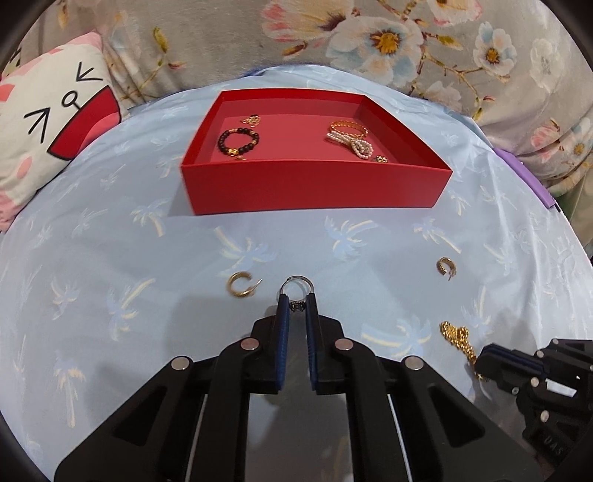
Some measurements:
### Checking: how far is the spot at (280, 413) from my camera right now? [millimetres] Return JSON.
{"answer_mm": 91}

### Checking: how far is the red tray seen at (315, 185) from my camera right now? [millimetres] Return JSON.
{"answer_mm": 172}

### Checking: how far is the small gold charm seen at (252, 119) from my camera right now? [millimetres] Return JSON.
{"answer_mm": 311}

### Checking: how far is the spot at (419, 227) from my camera right now? [millimetres] Return JSON.
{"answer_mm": 190}

